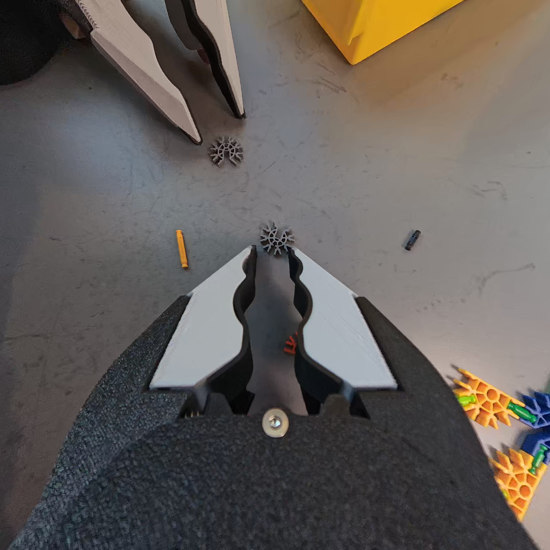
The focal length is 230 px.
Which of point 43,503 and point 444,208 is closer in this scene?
point 43,503

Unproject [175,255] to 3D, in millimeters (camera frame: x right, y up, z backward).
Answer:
(-67, 13, -156)

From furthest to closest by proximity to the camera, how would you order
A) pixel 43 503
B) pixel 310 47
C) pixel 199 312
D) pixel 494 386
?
pixel 310 47, pixel 494 386, pixel 199 312, pixel 43 503

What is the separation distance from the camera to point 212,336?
0.255ft

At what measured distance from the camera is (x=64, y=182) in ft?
0.534

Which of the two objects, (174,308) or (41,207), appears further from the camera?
(41,207)

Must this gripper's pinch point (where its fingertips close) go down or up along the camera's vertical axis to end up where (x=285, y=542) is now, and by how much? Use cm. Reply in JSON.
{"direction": "down", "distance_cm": 5.7}

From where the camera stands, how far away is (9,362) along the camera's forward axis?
14.8 centimetres

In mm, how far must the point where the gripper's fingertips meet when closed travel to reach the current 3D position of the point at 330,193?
58

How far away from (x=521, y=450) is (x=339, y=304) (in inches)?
6.25

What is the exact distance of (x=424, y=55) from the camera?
17.3 cm

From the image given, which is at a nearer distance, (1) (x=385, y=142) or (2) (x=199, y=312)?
(2) (x=199, y=312)

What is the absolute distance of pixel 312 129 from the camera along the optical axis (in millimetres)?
167

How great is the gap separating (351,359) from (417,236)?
120 mm

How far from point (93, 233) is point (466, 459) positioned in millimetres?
210

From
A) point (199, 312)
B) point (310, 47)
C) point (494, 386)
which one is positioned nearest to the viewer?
point (199, 312)

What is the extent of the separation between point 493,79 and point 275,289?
0.223m

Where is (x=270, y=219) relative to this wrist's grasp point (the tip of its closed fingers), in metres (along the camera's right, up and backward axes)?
(-0.003, 0.024, -0.006)

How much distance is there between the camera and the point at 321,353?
0.072 m

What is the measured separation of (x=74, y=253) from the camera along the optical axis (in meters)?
0.157

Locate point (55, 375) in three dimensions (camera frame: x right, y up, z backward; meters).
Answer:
(-0.140, -0.064, -0.147)

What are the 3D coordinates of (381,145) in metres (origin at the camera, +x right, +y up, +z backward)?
(0.076, 0.092, -0.164)

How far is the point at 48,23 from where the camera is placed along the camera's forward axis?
16.7 cm

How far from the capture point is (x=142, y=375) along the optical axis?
0.215ft

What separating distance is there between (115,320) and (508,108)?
0.311 meters

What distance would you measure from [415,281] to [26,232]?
265mm

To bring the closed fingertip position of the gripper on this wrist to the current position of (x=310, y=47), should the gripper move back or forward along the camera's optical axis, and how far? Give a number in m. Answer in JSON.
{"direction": "forward", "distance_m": 0.022}
